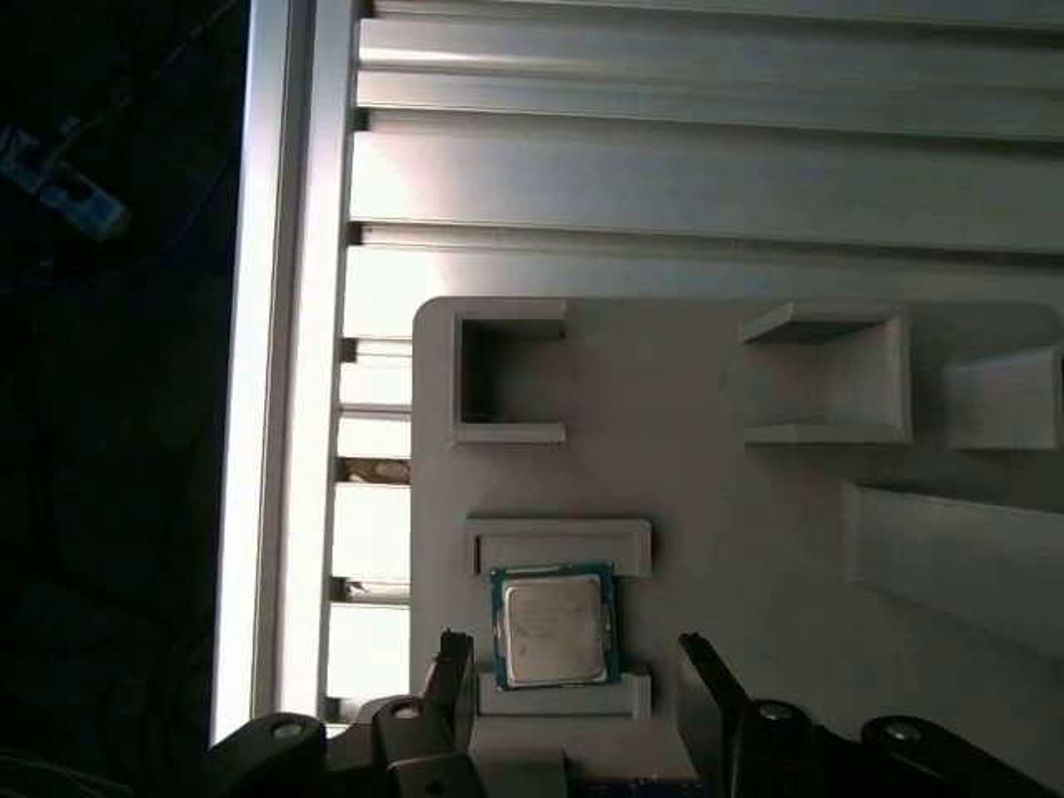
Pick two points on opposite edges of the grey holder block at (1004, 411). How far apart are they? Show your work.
Physical span ≈ 2.7 cm
Edge pixels: (1004, 356), (1004, 448)
Span in pixels = 448 - 356 = 92 px
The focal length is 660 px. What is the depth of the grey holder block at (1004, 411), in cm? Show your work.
Depth = focal length · physical span / span in pixels = 660 · 2.7 / 92 = 19.4 cm
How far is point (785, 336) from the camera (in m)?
0.201
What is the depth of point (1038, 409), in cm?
18.1
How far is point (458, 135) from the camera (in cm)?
22.5
